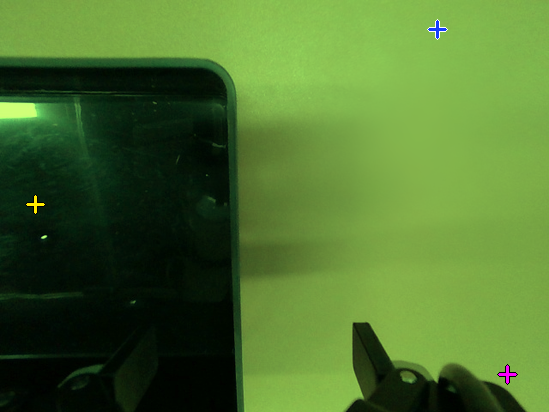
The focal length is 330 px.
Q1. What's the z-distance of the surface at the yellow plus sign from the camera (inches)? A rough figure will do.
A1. ~10 inches

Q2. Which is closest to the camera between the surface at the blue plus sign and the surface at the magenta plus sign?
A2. the surface at the blue plus sign

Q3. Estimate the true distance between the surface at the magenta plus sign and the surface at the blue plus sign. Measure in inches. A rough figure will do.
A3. ~12 inches

